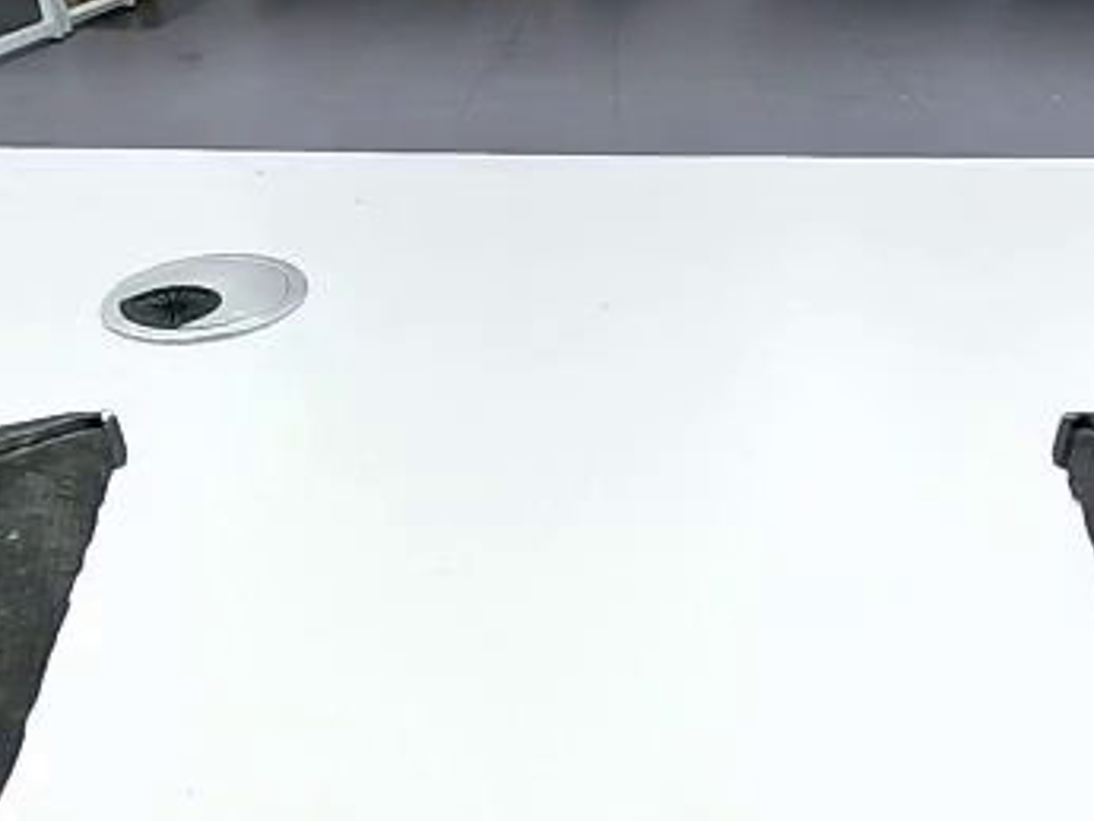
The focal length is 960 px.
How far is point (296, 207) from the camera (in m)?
0.46
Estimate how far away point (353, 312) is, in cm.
37.8
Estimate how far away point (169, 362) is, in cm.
35.0
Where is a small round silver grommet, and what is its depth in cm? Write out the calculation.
Position in the image: (204, 302)
Opposite edges: (101, 309), (306, 287)
Size in the image = √((306 - 101)² + (309 - 287)²) = 206 px
True size ≈ 7.9 cm
Distance from the camera = focal length × true size / size in the image = 960 × 7.9 / 206 = 36.8 cm
